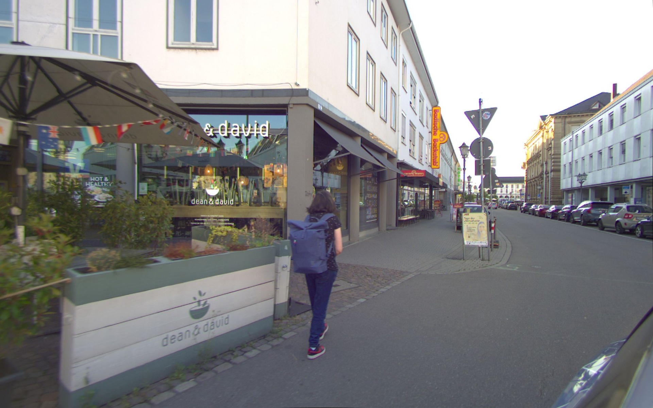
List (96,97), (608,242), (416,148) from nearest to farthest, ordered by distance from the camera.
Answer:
1. (96,97)
2. (608,242)
3. (416,148)

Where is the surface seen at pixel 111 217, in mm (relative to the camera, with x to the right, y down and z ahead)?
(-3404, 265, 5461)

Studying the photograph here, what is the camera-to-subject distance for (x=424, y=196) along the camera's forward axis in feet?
99.0

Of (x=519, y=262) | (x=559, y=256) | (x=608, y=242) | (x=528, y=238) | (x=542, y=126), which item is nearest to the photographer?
(x=519, y=262)

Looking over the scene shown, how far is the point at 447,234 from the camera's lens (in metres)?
15.3

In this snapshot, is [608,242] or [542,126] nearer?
[608,242]

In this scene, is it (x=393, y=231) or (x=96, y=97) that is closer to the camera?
(x=96, y=97)

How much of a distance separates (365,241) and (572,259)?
6.04 meters

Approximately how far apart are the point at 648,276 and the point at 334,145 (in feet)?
27.1

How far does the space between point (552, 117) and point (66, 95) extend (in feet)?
250

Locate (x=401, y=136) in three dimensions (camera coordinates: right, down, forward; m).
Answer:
(4.72, -3.63, 20.00)

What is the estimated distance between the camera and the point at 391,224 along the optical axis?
60.7ft

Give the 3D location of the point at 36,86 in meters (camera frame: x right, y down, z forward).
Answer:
(-4.39, -1.68, 5.19)

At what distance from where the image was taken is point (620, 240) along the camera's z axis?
1340 centimetres

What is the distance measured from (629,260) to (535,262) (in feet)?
8.72

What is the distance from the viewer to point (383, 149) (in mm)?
16584

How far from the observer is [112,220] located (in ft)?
17.9

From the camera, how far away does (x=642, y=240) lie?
13.6 m

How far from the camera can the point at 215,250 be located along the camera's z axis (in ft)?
16.8

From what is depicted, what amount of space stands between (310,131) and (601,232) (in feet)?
52.5

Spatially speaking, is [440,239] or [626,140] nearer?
[440,239]

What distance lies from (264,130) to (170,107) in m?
4.32

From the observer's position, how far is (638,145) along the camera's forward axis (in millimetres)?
30261
